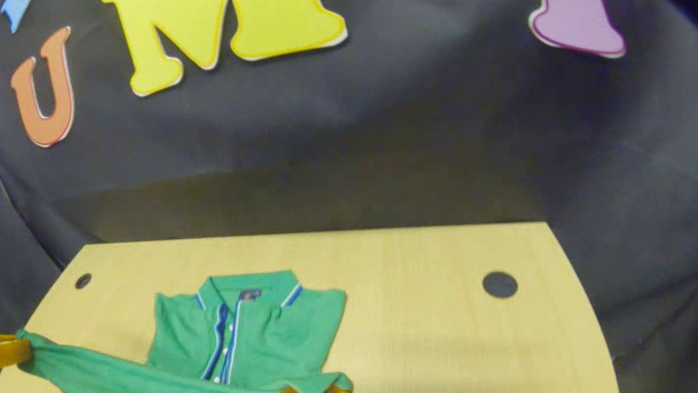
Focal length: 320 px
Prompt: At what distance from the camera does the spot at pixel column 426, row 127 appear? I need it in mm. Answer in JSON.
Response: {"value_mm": 387}

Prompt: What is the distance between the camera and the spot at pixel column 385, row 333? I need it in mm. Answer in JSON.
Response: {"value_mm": 360}

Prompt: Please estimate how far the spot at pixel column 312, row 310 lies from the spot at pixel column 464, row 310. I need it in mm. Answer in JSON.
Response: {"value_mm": 212}

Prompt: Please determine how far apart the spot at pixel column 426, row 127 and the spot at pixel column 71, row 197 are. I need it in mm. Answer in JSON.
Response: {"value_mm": 763}

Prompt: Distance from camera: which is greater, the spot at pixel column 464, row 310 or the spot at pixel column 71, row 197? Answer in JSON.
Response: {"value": "spot at pixel column 71, row 197"}

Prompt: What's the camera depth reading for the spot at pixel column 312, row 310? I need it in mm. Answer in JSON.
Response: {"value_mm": 401}

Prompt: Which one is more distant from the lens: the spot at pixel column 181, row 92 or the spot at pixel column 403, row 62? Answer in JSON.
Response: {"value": "spot at pixel column 181, row 92"}

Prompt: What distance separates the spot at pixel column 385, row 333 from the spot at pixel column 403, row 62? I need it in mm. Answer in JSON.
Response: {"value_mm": 375}

